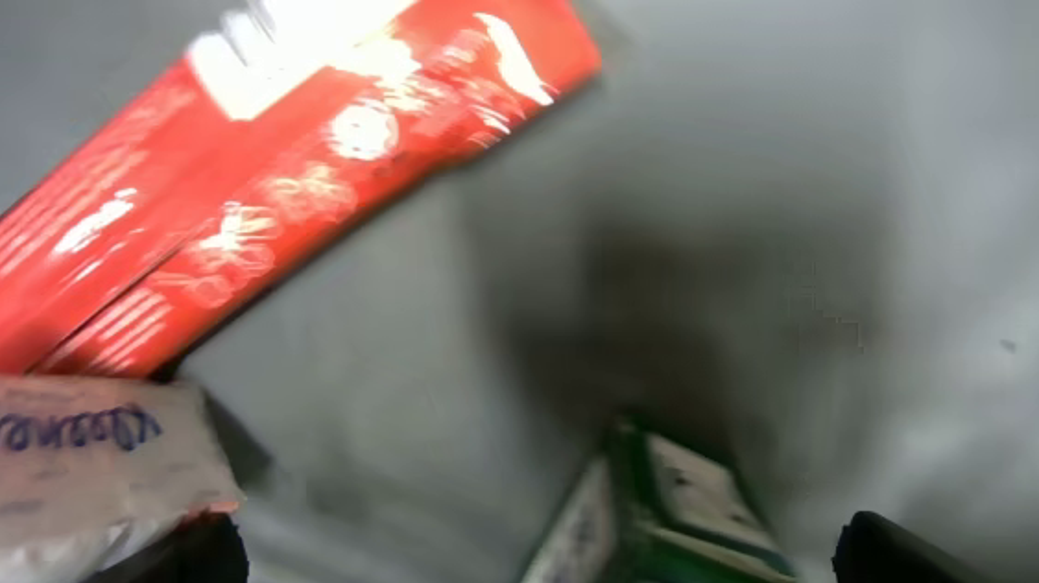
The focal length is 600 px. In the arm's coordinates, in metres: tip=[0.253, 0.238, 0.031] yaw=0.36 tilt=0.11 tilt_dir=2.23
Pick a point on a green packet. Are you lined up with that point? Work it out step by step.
Green packet: at (656, 582)
Spot straight below the gripper: (542, 488)
Gap right in the image ≈ 0.016 m
Gap up in the image ≈ 0.008 m (measured in the arm's xy plane; from this camera angle, the point appears below the landing spot)
Image right, in the arm's axes = (cos(yaw), sin(yaw)) = (cos(0.36), sin(0.36)) = (0.936, 0.352)
Image up, in the arm's axes = (-sin(yaw), cos(yaw)) = (-0.352, 0.936)
Move = gap right · image right + gap up · image up = 0.016 · (0.936, 0.352) + 0.008 · (-0.352, 0.936) = (0.012, 0.013) m
Target = tip + move = (0.253, 0.238) + (0.012, 0.013) = (0.265, 0.251) m
Distance to move = √(0.012² + 0.013²) = 0.018 m
Lined up (within 0.02 m)? 0.018 < 0.02, so yes
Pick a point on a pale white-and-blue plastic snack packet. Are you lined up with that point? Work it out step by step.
Pale white-and-blue plastic snack packet: at (89, 462)
Spot straight below the gripper: (542, 488)
Gap right in the image ≈ -0.064 m
Gap up in the image ≈ 0.018 m
Image right, in the arm's axes = (cos(yaw), sin(yaw)) = (cos(0.36), sin(0.36)) = (0.936, 0.352)
Image up, in the arm's axes = (-sin(yaw), cos(yaw)) = (-0.352, 0.936)
Move = gap right · image right + gap up · image up = -0.064 · (0.936, 0.352) + 0.018 · (-0.352, 0.936) = (-0.066, -0.006) m
Target = tip + move = (0.253, 0.238) + (-0.066, -0.006) = (0.187, 0.232) m
Distance to move = √((-0.066)² + (-0.006)²) = 0.066 m
Lined up (within 0.02 m)? 0.066 ≥ 0.02, so no
